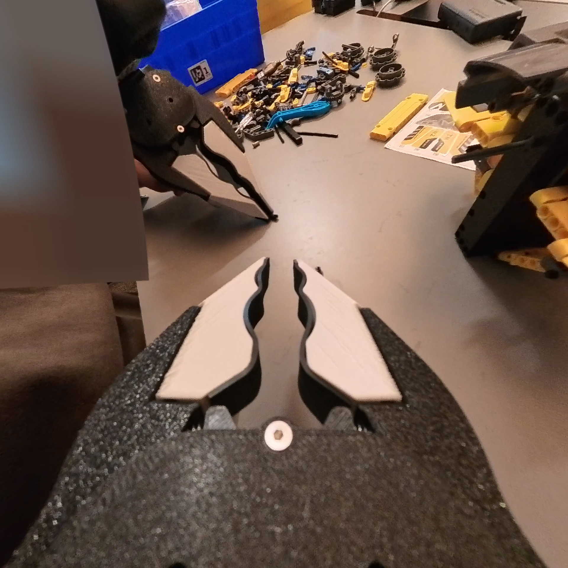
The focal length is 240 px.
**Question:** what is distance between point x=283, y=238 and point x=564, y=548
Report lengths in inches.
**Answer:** 10.1 in

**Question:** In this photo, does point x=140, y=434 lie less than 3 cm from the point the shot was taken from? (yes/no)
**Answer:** No

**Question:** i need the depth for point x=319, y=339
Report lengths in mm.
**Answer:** 81 mm

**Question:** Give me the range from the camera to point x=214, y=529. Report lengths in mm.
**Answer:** 40 mm

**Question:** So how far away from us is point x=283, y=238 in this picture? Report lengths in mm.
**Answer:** 248 mm

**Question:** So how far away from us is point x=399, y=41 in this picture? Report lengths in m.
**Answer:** 0.402 m

